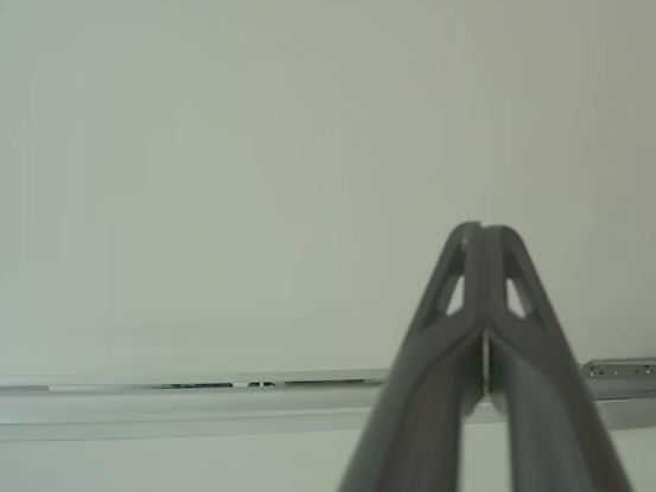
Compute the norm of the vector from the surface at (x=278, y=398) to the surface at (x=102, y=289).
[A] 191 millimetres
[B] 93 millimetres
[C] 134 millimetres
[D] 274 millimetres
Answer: D
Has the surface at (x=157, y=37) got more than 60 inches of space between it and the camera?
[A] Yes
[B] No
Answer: B
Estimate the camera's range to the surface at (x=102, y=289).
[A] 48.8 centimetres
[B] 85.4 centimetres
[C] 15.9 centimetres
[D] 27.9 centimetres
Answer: B
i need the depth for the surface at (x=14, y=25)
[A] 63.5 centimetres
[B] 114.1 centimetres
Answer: A
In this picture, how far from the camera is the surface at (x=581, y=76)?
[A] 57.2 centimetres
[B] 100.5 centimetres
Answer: A
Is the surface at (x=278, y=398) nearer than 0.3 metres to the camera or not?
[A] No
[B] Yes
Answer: A
